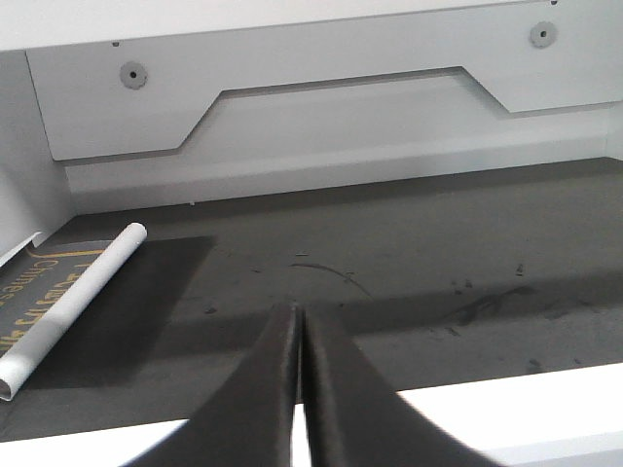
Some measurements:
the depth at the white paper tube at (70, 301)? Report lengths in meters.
0.566 meters
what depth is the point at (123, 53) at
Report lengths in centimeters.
92.6 centimeters
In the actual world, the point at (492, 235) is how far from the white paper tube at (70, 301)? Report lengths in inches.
23.0 inches
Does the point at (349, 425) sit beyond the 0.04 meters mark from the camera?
Yes
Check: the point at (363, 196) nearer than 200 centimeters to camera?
Yes
